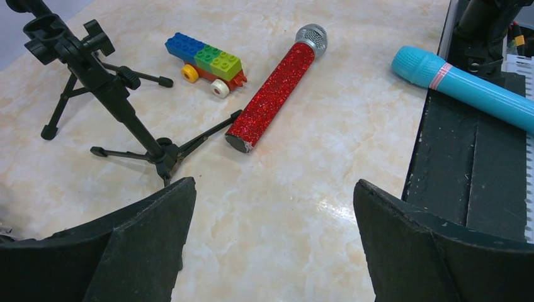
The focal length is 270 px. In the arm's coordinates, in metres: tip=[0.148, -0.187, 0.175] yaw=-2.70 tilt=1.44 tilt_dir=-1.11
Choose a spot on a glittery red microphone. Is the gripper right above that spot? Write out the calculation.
Glittery red microphone: at (247, 129)
Going straight down, the gripper lands at: (289, 253)
Gap right in the picture ≈ -0.044 m
Gap up in the picture ≈ 0.140 m
Picture right, in the arm's axes = (cos(yaw), sin(yaw)) = (cos(-2.70), sin(-2.70)) = (-0.904, -0.427)
Picture up, in the arm's axes = (-sin(yaw), cos(yaw)) = (0.427, -0.904)
Move = gap right × picture right + gap up × picture up = -0.044 × (-0.904, -0.427) + 0.140 × (0.427, -0.904) = (0.100, -0.108) m
Goal = tip + move = (0.148, -0.187) + (0.100, -0.108) = (0.248, -0.295) m
Distance to move = √(0.100² + (-0.108)²) = 0.147 m
Lined up (within 0.02 m)? 0.147 ≥ 0.02, so no
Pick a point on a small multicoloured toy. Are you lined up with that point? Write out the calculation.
Small multicoloured toy: at (214, 65)
Going straight down, the gripper lands at: (289, 253)
Gap right in the picture ≈ -0.095 m
Gap up in the picture ≈ 0.245 m
Picture right, in the arm's axes = (cos(yaw), sin(yaw)) = (cos(-2.70), sin(-2.70)) = (-0.904, -0.427)
Picture up, in the arm's axes = (-sin(yaw), cos(yaw)) = (0.427, -0.904)
Move = gap right × picture right + gap up × picture up = -0.095 × (-0.904, -0.427) + 0.245 × (0.427, -0.904) = (0.190, -0.181) m
Goal = tip + move = (0.148, -0.187) + (0.190, -0.181) = (0.338, -0.368) m
Distance to move = √(0.190² + (-0.181)²) = 0.262 m
Lined up (within 0.02 m)? 0.262 ≥ 0.02, so no
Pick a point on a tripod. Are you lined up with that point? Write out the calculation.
Tripod: at (54, 44)
Going straight down, the gripper lands at: (289, 253)
Gap right in the picture ≈ -0.155 m
Gap up in the picture ≈ 0.107 m
Picture right, in the arm's axes = (cos(yaw), sin(yaw)) = (cos(-2.70), sin(-2.70)) = (-0.904, -0.427)
Picture up, in the arm's axes = (-sin(yaw), cos(yaw)) = (0.427, -0.904)
Move = gap right × picture right + gap up × picture up = -0.155 × (-0.904, -0.427) + 0.107 × (0.427, -0.904) = (0.186, -0.031) m
Goal = tip + move = (0.148, -0.187) + (0.186, -0.031) = (0.334, -0.218) m
Distance to move = √(0.186² + (-0.031)²) = 0.189 m
Lined up (within 0.02 m)? 0.189 ≥ 0.02, so no
